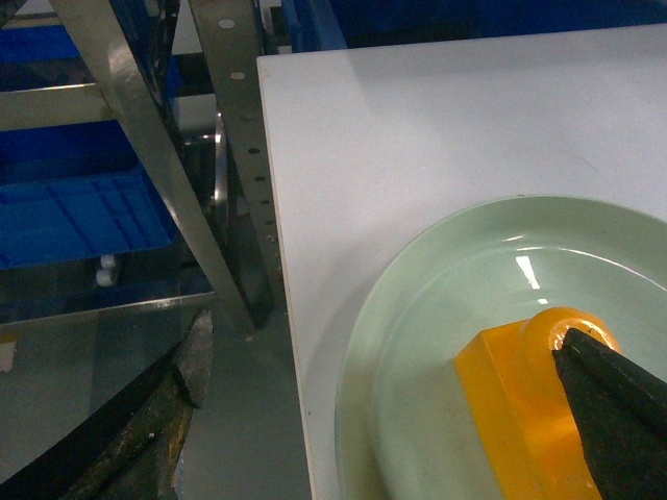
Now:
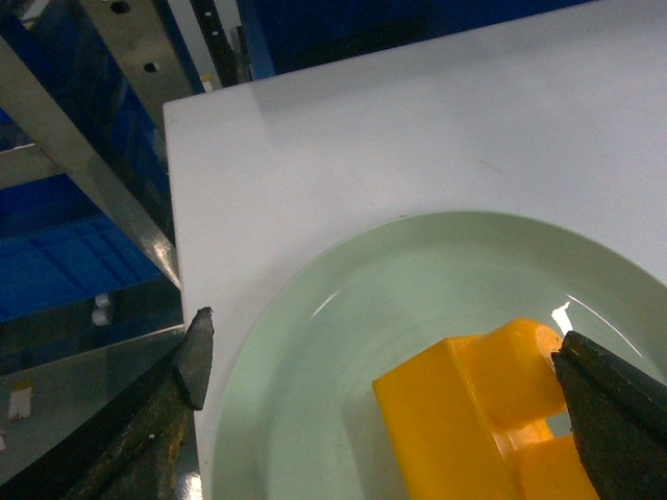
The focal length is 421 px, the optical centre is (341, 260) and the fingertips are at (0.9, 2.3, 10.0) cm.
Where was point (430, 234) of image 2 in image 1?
[532, 218]
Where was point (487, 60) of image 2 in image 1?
[580, 62]
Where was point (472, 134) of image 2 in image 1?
[569, 127]
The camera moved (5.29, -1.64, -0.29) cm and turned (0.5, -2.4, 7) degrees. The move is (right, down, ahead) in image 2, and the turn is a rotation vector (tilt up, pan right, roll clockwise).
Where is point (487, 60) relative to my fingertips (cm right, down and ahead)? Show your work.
Same point in image 1: (580, 62)
Lens distortion: small
With the camera's turn undone = (580, 62) rotated by (-0.5, 2.4, -7) degrees = (576, 33)
Disparity in x = 576 - 487 = 89 px
Pixels from centre = 576 - 341 = 235 px
Depth = (focal length * move right - pixels from centre * move ahead) / disparity = (421 * 5.29 - 235 * (-0.29)) / 89 = (2227.09 - (-68.15)) / 89 = 2295.24 / 89 = 25.8 cm
Right of the camera ≈ 9.0 cm
Down from the camera ≈ -12.4 cm
From the fingertips = (right, down, depth) - fingertips = (9.0, -12.4, 25.8) - (0.9, 2.3, 10.0) = (8.1, -14.7, 15.8) cm
If I closed now, would that point be between the fingertips? no
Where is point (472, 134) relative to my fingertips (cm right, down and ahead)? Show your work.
Same point in image 1: (569, 127)
Lens distortion: small
With the camera's turn undone = (569, 127) rotated by (-0.5, 2.4, -7) degrees = (573, 100)
Disparity in x = 573 - 472 = 101 px
Pixels from centre = 573 - 341 = 232 px
Depth = (focal length * move right - pixels from centre * move ahead) / disparity = (421 * 5.29 - 232 * (-0.29)) / 101 = (2227.09 - (-67.28)) / 101 = 2294.37 / 101 = 22.7 cm
Right of the camera = (x - centre x) * depth / focal length = (472 - 341) * 22.7 / 421 = 7.1 cm
Down from the camera = (y - centre y) * depth / focal length = (134 - 260) * 22.7 / 421 = -6.8 cm
From the fingertips = (right, down, depth) - fingertips = (7.1, -6.8, 22.7) - (0.9, 2.3, 10.0) = (6.2, -9.1, 12.7) cm
If I closed now, would that point be between the fingertips? no
